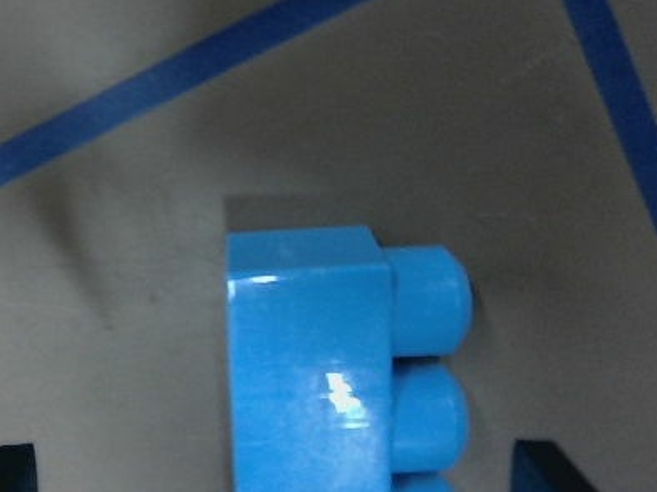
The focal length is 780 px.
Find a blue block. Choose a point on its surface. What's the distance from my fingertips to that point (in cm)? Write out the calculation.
Where the fingertips would meet: pixel (277, 453), depth ≈ 16.0 cm
Blue block: pixel (325, 305), depth ≈ 17.5 cm
Forward = object depth − fingertip depth = 17.5 − 16.0 = 1.5 cm
Right of the fingertips ≈ 1.2 cm
Down from the fingertips ≈ -2.8 cm
Distance = √(forward² + right² + down²) = √(1.5² + 1.2² + (-2.8)²) = 3.4 cm
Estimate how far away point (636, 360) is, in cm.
20.6
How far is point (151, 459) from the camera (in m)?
0.217
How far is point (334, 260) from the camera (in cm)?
17.8
